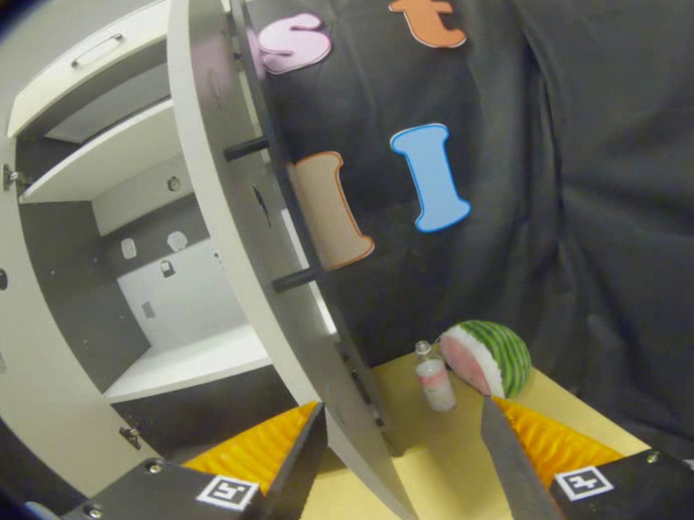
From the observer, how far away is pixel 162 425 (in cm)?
57.1

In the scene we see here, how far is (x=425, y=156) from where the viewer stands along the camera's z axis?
798mm

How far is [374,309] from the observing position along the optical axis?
96.5 centimetres

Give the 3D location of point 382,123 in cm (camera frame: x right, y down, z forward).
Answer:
(7.8, -39.2, 75.5)

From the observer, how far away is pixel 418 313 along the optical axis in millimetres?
985

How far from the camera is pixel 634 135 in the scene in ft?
1.624

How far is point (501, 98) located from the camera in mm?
728

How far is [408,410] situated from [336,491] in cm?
24.6

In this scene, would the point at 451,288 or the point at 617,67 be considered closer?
the point at 617,67

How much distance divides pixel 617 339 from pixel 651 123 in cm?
77.0

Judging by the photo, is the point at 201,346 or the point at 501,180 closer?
the point at 201,346

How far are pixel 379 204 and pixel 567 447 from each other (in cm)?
80.6

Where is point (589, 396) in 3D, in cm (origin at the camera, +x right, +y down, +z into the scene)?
(94.2, 62.0, 91.7)

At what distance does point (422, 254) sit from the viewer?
920 millimetres

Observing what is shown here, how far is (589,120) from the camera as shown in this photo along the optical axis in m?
0.616

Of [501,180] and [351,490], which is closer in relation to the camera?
[351,490]

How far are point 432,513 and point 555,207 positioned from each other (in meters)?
0.993

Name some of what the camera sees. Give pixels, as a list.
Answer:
- clear bottle [438, 384]
